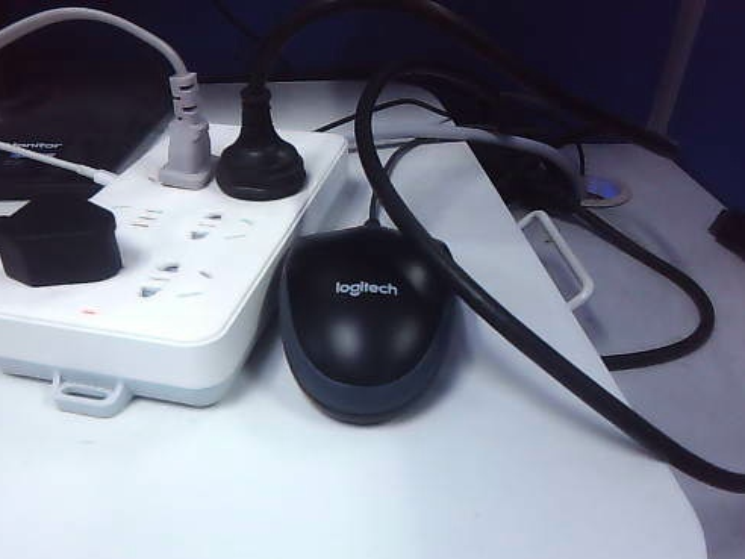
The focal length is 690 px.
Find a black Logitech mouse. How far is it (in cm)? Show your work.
Location: (364, 306)
Edges: (284, 341), (452, 306)
Size in the image = √((452 − 284)² + (341 − 306)²) = 172 px
Real size ≈ 5.8 cm
Depth = focal length × real size ÷ size in the image = 690 × 5.8 ÷ 172 = 23.3 cm
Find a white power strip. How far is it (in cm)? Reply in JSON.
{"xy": [165, 329], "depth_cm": 21.6}
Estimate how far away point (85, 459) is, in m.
0.211
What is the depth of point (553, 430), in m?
0.222
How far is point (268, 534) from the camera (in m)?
0.189
